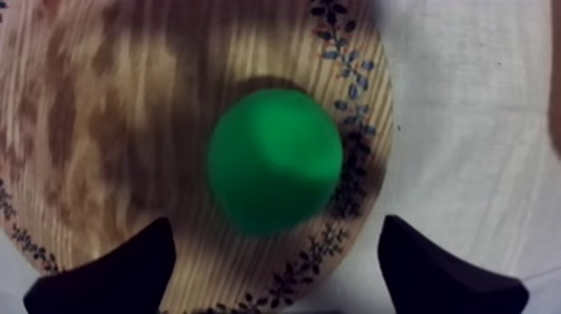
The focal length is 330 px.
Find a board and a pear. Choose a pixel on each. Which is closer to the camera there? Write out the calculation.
Board: pixel (100, 125), depth: about 17.1 cm
Pear: pixel (274, 160), depth: about 12.5 cm
Comparison: 12.5 < 17.1
Answer: pear
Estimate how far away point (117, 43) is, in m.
0.16
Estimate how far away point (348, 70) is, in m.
0.17
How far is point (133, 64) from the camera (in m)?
0.16
